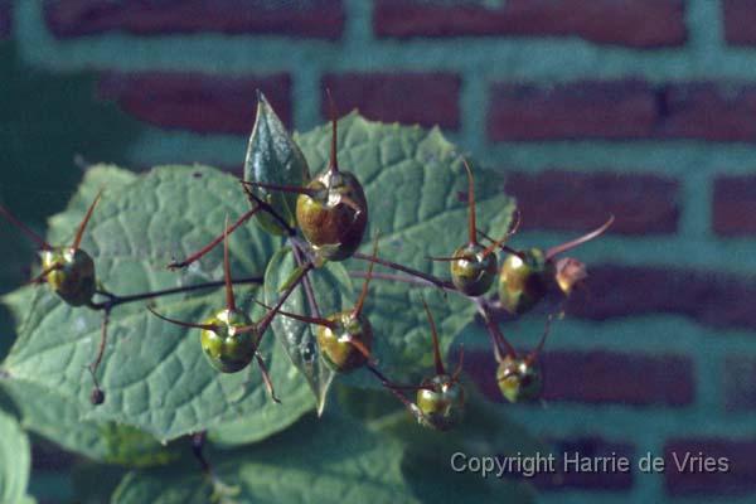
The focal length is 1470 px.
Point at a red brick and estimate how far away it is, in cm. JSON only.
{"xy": [599, 377], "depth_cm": 99.2}
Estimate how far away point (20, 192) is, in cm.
84.0
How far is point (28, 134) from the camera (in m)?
0.859
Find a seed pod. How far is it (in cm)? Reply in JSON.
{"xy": [234, 329], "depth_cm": 52.3}
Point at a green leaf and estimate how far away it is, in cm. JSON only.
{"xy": [411, 229], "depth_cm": 65.8}
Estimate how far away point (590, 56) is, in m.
0.932
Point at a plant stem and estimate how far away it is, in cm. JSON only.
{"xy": [163, 292], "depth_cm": 58.5}
